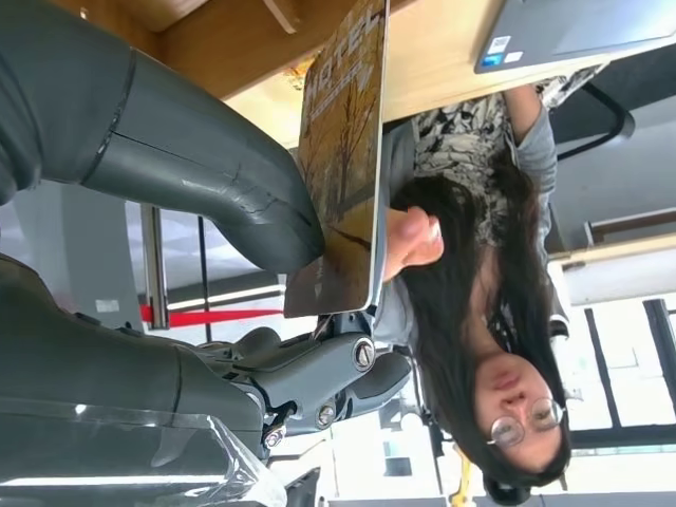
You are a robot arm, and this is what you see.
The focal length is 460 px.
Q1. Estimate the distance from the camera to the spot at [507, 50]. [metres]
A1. 0.448 metres

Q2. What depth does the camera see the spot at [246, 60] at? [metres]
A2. 0.229 metres

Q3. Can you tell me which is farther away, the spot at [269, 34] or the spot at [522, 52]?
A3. the spot at [522, 52]

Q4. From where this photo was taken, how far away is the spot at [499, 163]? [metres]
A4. 0.783 metres

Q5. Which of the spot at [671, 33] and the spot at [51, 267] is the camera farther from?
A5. the spot at [51, 267]

